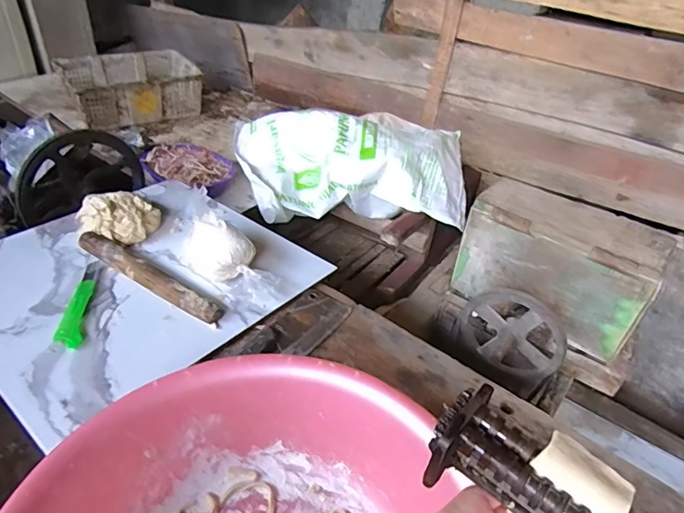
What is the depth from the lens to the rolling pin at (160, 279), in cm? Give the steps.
Edge pixels: (81, 234), (220, 319)
Actual span across the line of sight ~ 26.3 cm
Span in the image = sqrt((220 - 81)**2 + (319 - 234)**2) = 163 px
Focal length ~ 490 px
Distance = focal length * actual span / span in the image = 490 * 26.3 / 163 = 79.1 cm
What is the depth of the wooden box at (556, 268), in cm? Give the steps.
Edge pixels: (470, 209), (655, 298)
Actual span across the line of sight ~ 41.7 cm
Span in the image = sqrt((655 - 470)**2 + (298 - 209)**2) = 205 px
Distance = focal length * actual span / span in the image = 490 * 41.7 / 205 = 99.7 cm
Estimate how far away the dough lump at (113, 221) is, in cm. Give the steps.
Edge pixels: (81, 205), (159, 226)
Actual span across the line of sight ~ 14.9 cm
Span in the image = sqrt((159 - 81)**2 + (226 - 205)**2) = 81 px
Distance = focal length * actual span / span in the image = 490 * 14.9 / 81 = 90.1 cm
